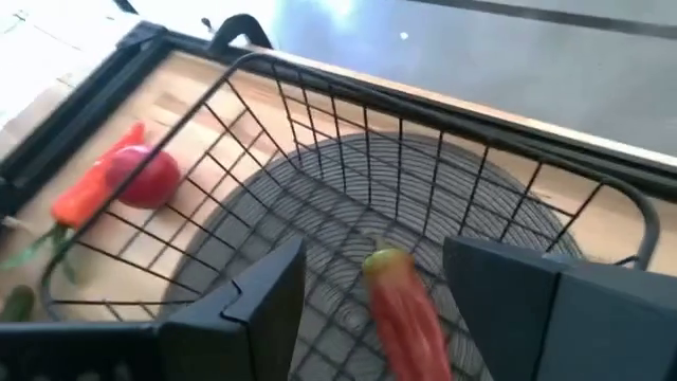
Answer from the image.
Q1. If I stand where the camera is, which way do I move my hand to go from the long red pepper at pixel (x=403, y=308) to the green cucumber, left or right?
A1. Left.

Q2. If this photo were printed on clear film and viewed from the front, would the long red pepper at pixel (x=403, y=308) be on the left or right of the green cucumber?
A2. Right.

